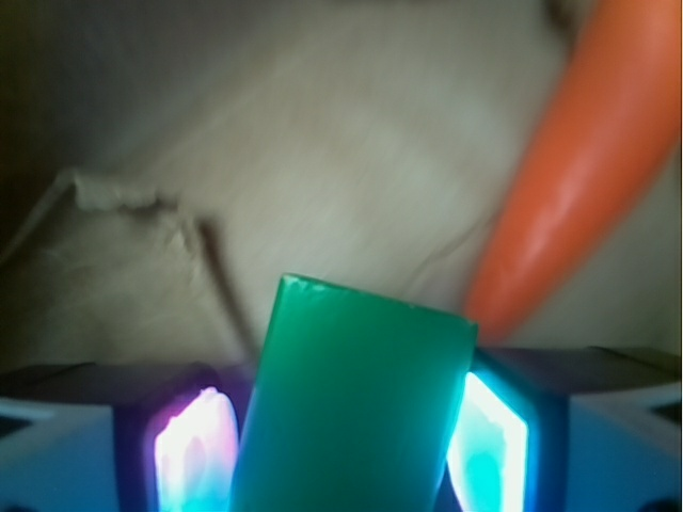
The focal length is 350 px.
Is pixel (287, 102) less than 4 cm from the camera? no
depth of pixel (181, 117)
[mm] 83 mm
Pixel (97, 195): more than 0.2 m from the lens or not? no
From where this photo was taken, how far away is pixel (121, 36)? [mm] 76 mm
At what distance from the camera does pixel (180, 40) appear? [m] 0.081 m
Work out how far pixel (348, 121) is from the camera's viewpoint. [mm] 81 mm
